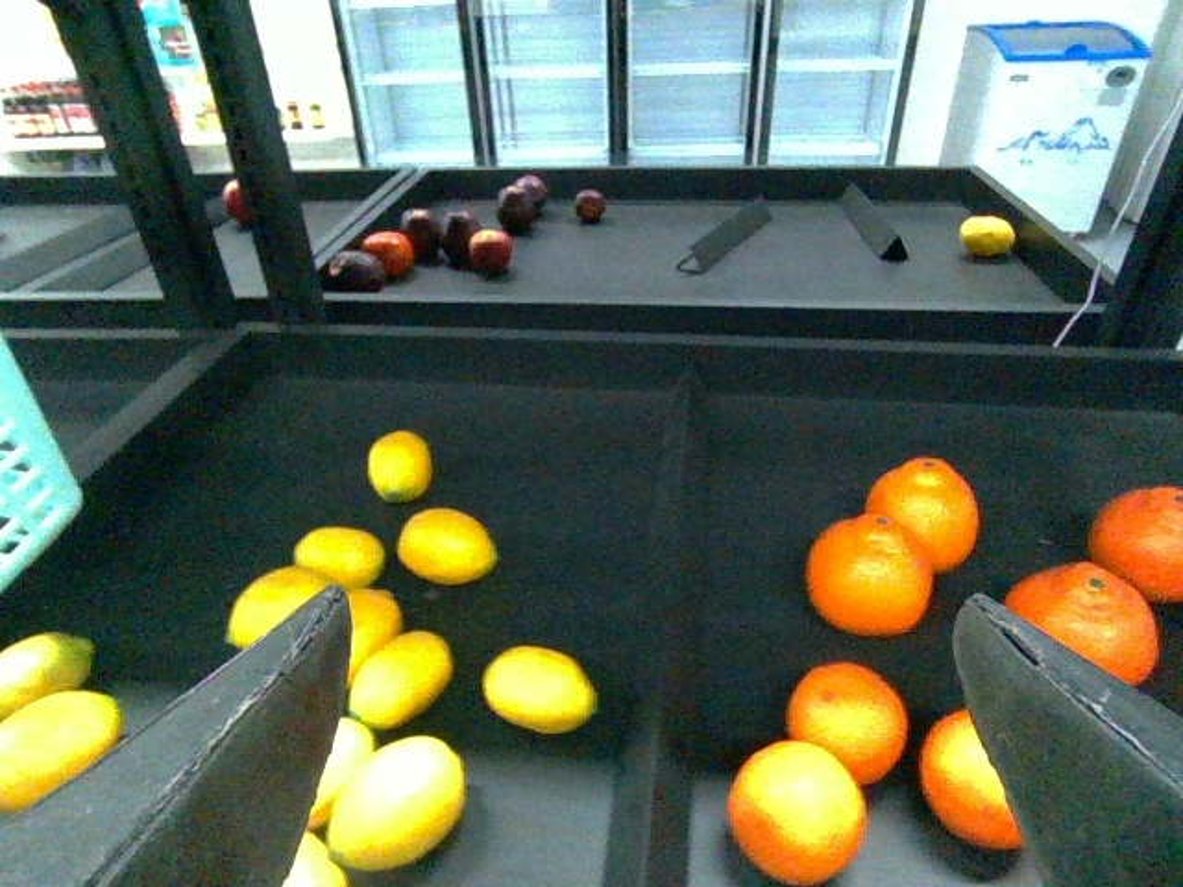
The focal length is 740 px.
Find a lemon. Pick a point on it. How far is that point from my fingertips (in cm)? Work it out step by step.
Where the fingertips would meet: at (650, 618), depth: about 10.0 cm
Lemon: at (538, 688), depth: about 50.9 cm
Ahead = object depth - fingertip depth = 50.9 - 10.0 = 40.9 cm
Right of the fingertips: about -4.5 cm
Down from the fingertips: about 14.1 cm
Total distance = sqrt(ahead^2 + right^2 + down^2) = sqrt(40.9^2 + (-4.5)^2 + 14.1^2) = 43.5 cm
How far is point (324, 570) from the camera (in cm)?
62.5
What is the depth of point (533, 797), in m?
0.483
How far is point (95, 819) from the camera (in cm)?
6.1
